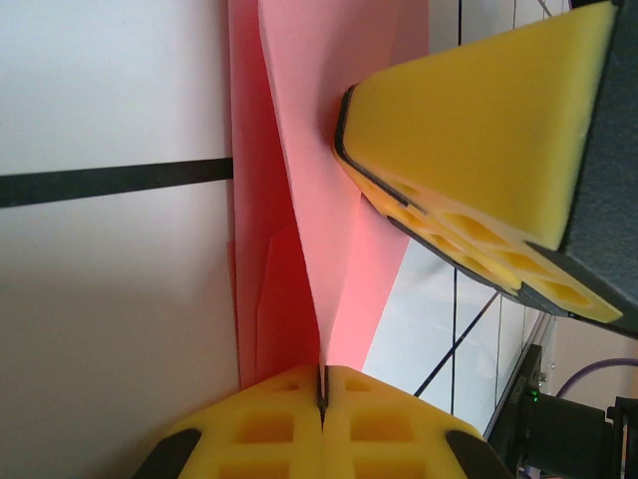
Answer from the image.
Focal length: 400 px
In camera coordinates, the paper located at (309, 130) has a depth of 7.7 cm.
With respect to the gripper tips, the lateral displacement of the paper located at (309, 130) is 0.3 cm left.
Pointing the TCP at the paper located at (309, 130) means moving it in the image up.
